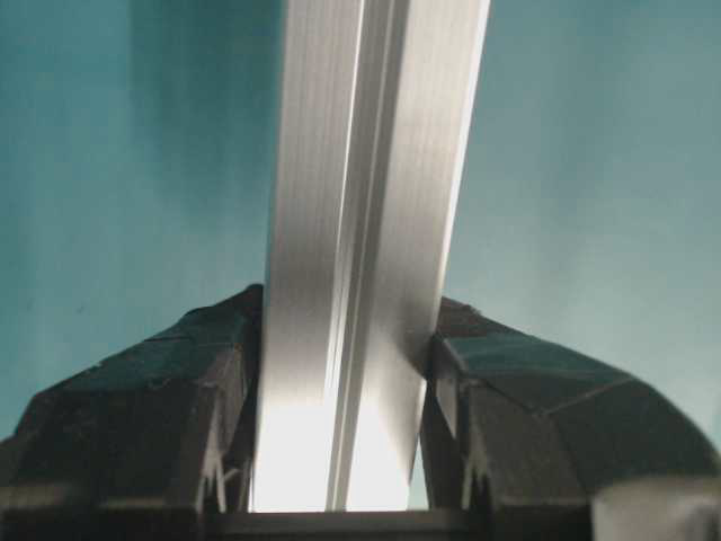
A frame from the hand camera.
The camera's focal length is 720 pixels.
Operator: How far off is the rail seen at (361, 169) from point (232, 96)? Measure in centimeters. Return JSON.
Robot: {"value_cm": 14.4}
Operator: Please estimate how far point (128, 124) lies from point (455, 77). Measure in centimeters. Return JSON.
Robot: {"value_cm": 17.0}
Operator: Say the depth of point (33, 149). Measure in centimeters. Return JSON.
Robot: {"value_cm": 25.3}
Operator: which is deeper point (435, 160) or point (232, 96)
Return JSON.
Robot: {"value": "point (232, 96)"}
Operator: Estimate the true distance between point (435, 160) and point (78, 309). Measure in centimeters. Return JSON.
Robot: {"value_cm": 19.9}
